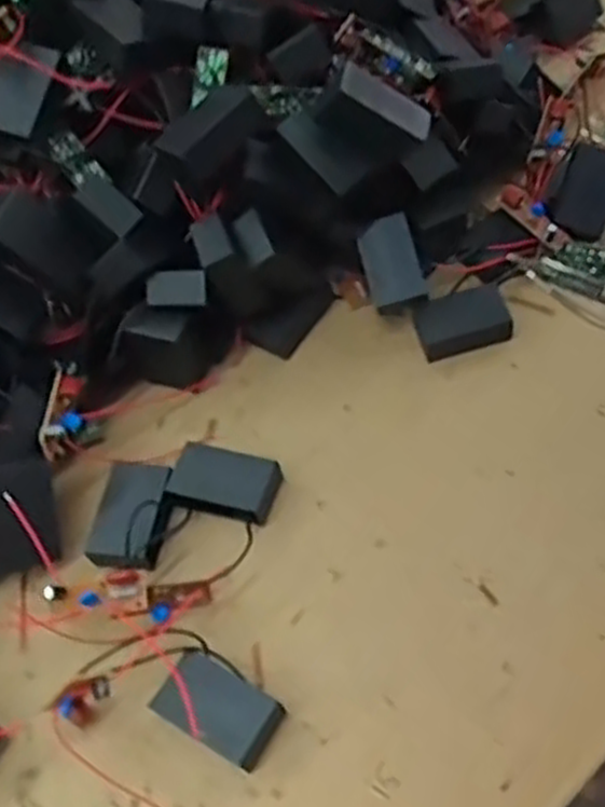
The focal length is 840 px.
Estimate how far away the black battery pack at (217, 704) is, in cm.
34.7
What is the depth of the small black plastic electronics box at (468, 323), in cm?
44.0
